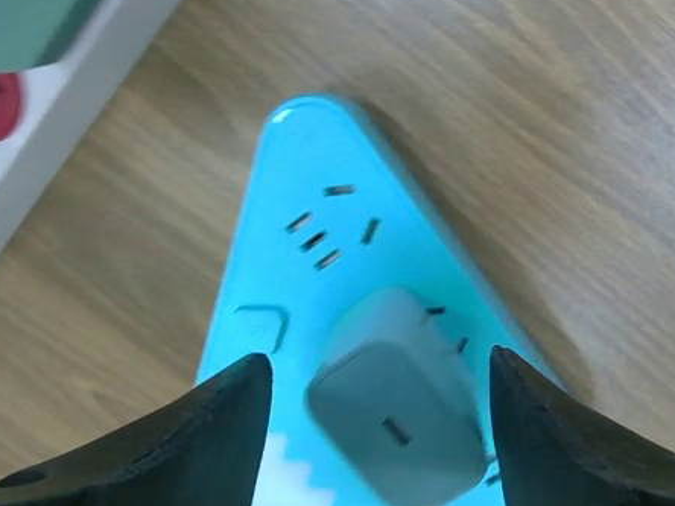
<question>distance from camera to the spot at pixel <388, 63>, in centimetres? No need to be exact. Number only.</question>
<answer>18</answer>
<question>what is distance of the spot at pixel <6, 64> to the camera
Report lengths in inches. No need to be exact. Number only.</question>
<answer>6</answer>
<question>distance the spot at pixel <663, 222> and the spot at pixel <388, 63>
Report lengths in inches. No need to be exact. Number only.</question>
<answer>4</answer>
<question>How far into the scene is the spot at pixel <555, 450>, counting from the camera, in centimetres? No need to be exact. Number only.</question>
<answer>8</answer>
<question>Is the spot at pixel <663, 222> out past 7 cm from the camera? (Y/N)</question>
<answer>Y</answer>
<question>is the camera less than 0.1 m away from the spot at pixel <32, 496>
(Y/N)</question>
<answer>Y</answer>
